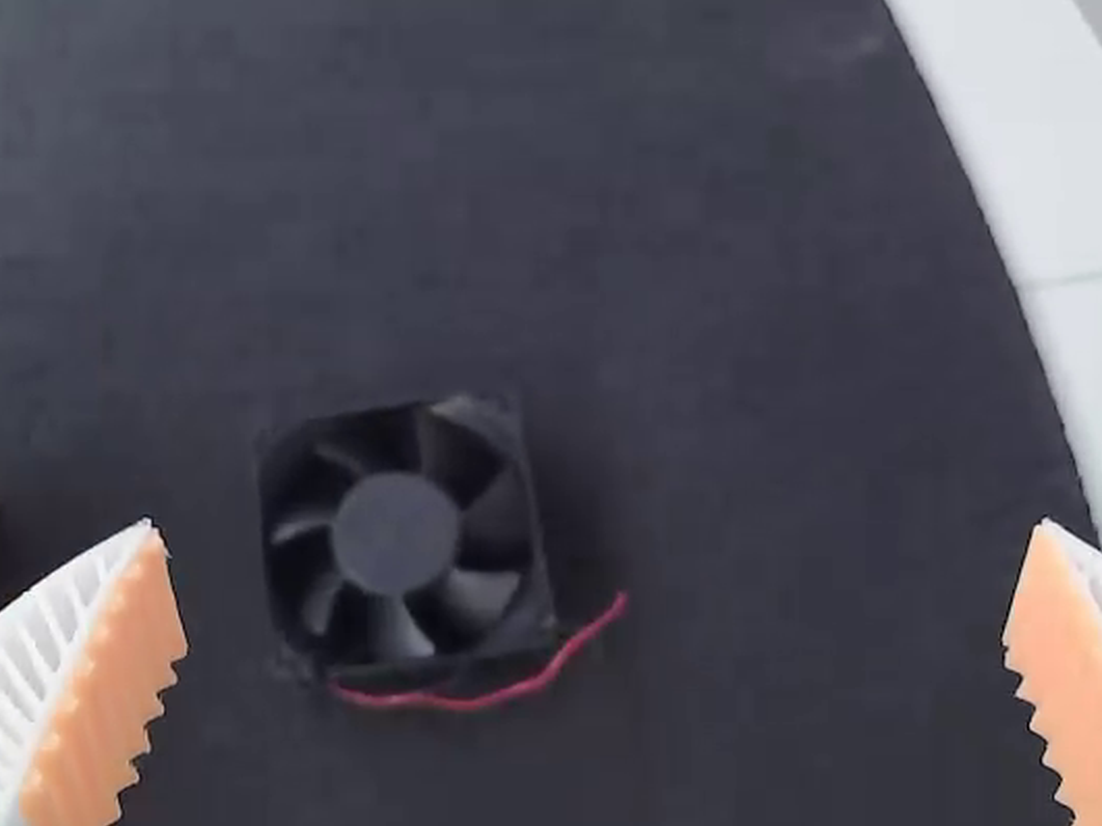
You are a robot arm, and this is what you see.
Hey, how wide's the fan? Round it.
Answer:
Something like 9 centimeters.
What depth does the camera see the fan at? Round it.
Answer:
Roughly 36 centimeters.
